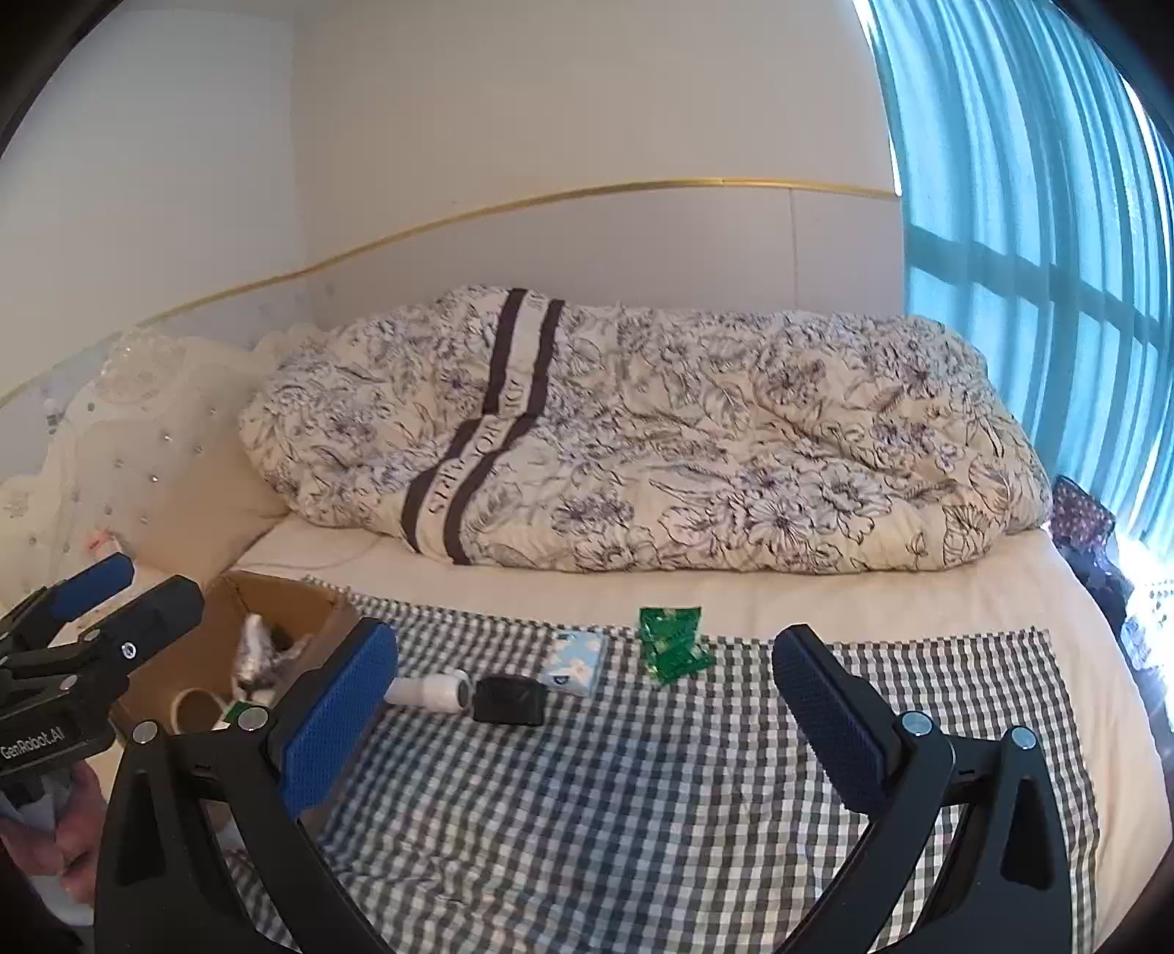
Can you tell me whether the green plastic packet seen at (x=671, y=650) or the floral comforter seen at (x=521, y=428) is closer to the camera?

The green plastic packet

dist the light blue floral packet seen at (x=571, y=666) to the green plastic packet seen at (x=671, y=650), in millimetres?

Approx. 103 mm

